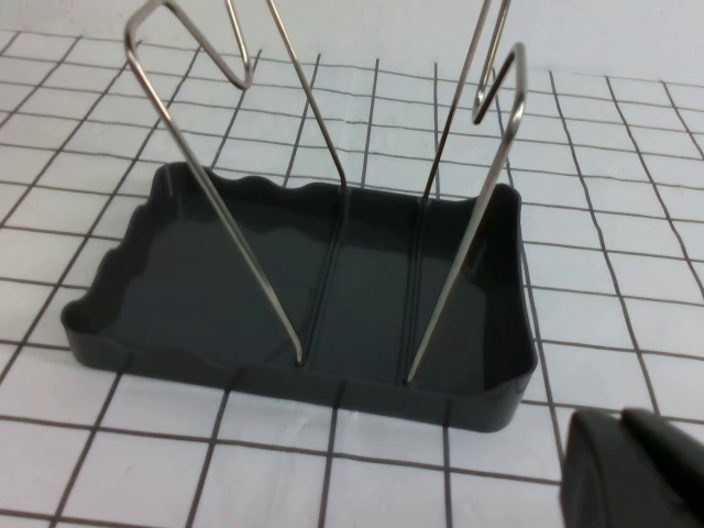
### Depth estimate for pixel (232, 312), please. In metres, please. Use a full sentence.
Relative to the camera, pixel (232, 312) sits at a depth of 0.339 m.

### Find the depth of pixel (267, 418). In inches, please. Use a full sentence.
Pixel (267, 418) is at a depth of 11.6 in.

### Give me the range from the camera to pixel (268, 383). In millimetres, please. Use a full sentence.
Seen from the camera, pixel (268, 383) lies at a depth of 296 mm.

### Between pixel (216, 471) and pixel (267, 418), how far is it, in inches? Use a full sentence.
The vector from pixel (267, 418) to pixel (216, 471) has a length of 1.3 in.

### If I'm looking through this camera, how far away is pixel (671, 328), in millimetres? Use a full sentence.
Seen from the camera, pixel (671, 328) lies at a depth of 362 mm.

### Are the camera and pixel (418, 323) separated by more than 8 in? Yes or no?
Yes.

